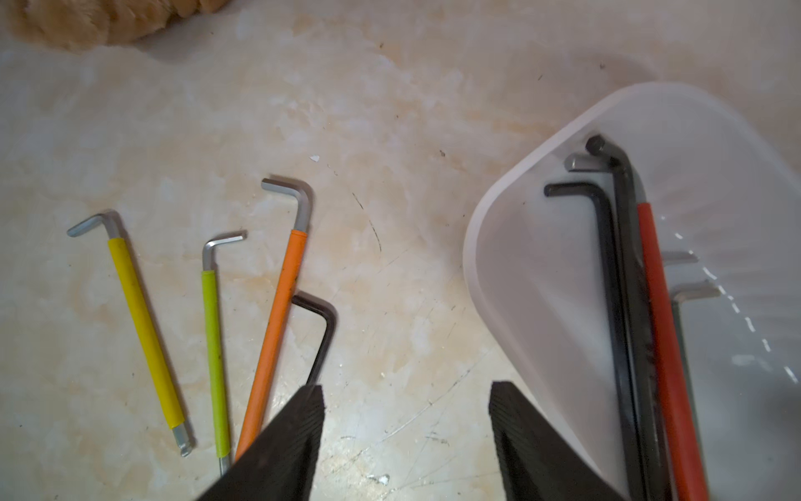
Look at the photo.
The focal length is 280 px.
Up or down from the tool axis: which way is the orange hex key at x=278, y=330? down
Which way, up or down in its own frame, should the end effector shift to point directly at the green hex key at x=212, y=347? down
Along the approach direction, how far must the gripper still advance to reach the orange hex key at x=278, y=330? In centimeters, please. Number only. 9.2
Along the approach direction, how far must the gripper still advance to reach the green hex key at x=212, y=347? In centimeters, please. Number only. 8.8
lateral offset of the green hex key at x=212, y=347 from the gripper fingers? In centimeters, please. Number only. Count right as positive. -13.8
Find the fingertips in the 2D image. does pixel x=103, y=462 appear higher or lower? lower
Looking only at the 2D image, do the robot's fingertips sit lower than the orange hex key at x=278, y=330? yes
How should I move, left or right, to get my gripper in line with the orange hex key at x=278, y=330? left
